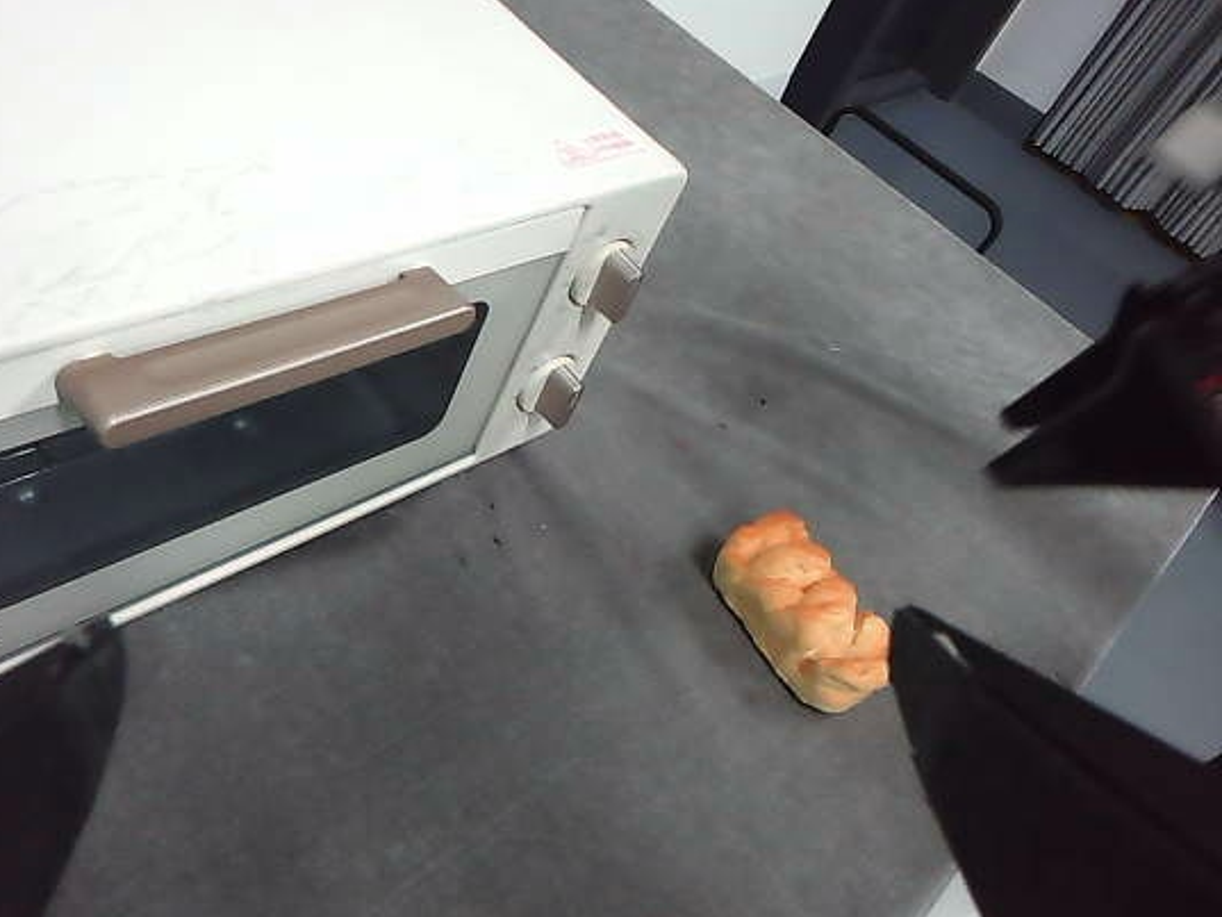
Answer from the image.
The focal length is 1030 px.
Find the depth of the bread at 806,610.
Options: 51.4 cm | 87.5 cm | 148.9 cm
51.4 cm
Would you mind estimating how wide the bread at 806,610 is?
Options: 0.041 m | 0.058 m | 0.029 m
0.058 m
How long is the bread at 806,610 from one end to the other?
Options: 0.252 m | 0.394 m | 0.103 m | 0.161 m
0.103 m
